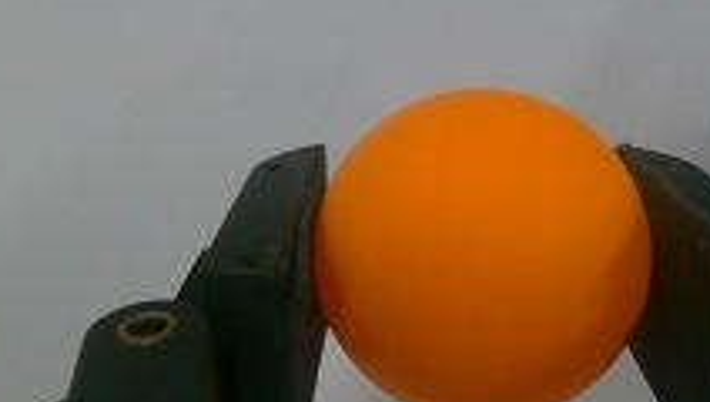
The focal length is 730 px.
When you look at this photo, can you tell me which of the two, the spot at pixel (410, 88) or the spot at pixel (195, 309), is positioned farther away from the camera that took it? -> The spot at pixel (410, 88) is the farther one.
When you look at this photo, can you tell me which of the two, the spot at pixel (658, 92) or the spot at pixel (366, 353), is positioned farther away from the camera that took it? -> The spot at pixel (658, 92) is the farther one.
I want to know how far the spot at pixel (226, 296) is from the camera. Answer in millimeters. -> 76 millimetres from the camera.
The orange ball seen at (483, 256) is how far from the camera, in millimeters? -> About 80 millimetres from the camera.
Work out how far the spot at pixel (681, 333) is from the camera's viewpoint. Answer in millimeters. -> The spot at pixel (681, 333) sits about 82 millimetres away.
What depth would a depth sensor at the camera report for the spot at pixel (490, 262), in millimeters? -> 80 millimetres.
